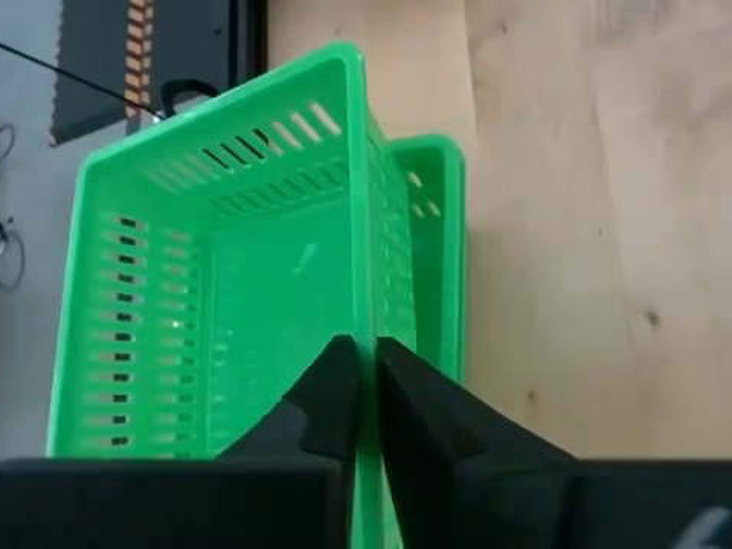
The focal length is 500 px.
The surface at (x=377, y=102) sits 10 in from the camera.
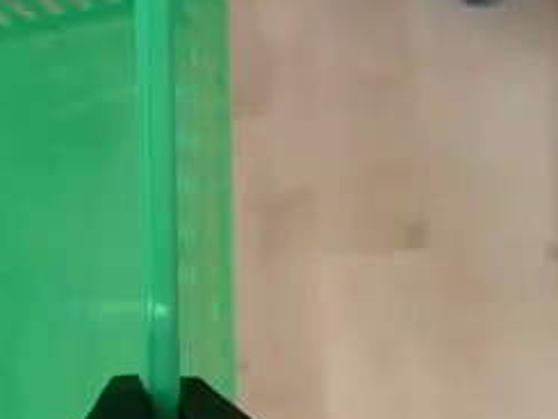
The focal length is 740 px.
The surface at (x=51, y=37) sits 7 in from the camera.
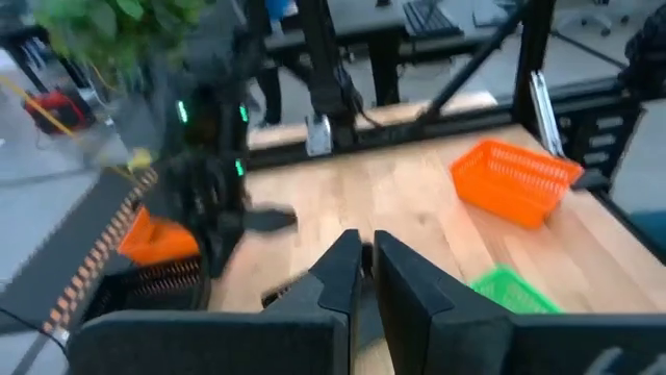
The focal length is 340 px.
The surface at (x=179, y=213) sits 12 in from the camera.
